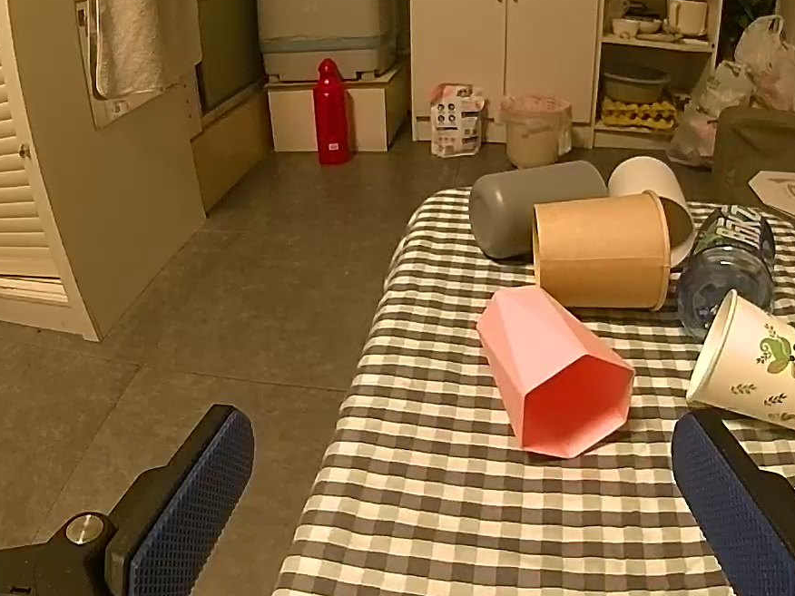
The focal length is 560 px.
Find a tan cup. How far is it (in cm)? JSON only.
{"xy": [595, 249], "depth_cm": 36.0}
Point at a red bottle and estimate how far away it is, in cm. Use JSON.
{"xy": [333, 127], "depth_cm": 194.5}
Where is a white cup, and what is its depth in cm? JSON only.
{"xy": [761, 368], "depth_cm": 26.9}
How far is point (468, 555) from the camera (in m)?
0.233
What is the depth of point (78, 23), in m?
0.929
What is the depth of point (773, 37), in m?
1.844
